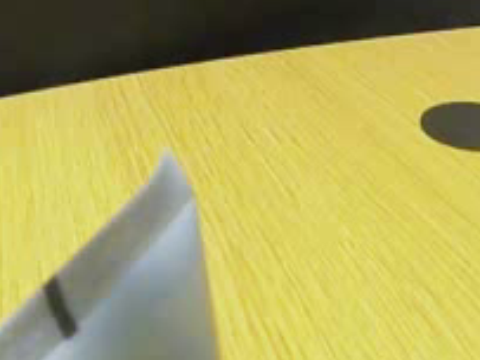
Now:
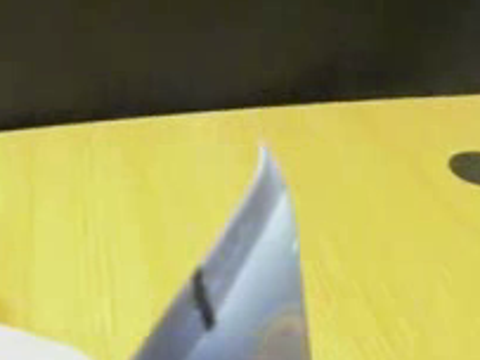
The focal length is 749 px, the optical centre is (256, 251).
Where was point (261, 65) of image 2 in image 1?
[136, 12]
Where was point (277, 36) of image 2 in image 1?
out of view
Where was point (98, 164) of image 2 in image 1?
out of view
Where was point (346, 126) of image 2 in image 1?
[266, 88]
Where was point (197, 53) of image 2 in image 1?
[40, 4]
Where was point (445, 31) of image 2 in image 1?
out of view
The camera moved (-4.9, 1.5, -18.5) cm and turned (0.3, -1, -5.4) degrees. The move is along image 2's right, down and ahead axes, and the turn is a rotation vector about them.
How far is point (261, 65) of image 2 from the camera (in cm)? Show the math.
Same point in image 1: (136, 12)
Lens distortion: too large to triangulate
Depth ≈ 58.0 cm
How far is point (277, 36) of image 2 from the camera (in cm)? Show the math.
Same point in image 1: out of view, so can't triangulate
Depth ≈ 56.5 cm
